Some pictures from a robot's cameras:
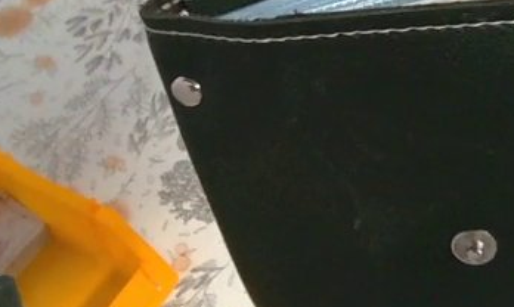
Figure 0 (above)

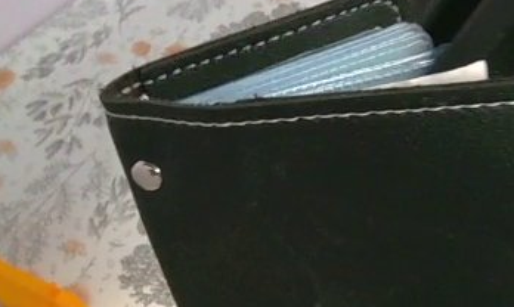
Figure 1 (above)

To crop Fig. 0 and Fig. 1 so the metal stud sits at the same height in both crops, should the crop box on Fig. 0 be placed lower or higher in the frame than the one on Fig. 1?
higher
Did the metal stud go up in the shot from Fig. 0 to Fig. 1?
no
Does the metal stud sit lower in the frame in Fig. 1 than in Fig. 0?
yes
